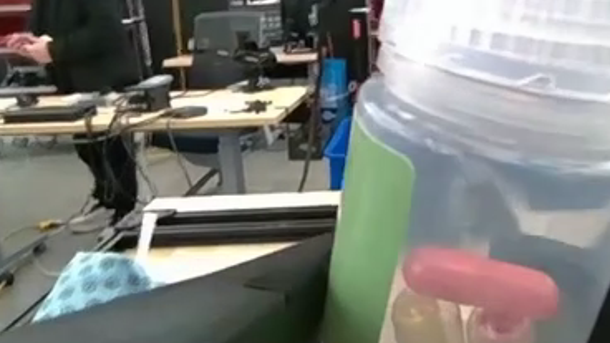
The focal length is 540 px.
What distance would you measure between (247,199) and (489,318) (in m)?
0.73

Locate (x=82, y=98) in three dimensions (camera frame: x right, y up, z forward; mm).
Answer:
(-891, 296, 2299)

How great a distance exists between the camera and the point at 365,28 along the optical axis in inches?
156.75

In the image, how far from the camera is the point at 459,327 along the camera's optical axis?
0.225 ft

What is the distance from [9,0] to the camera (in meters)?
4.16

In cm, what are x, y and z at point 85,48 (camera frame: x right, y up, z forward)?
(-88.4, 50.2, 231.1)

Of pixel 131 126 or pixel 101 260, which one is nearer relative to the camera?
pixel 101 260

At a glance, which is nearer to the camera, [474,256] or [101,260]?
[474,256]

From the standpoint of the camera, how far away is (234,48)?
2600 mm

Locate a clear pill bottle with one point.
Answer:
[504,198]

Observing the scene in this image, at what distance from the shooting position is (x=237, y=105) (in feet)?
6.91

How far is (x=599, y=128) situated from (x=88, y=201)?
349.3 cm

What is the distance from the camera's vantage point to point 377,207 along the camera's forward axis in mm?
69

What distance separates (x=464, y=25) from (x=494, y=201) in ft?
0.07

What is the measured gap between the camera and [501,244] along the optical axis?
0.209 feet

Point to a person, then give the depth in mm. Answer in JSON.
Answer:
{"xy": [75, 30], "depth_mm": 2302}

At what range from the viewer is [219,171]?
2.30 meters

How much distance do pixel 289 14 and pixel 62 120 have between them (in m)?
2.61

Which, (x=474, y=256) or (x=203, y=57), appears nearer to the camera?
(x=474, y=256)
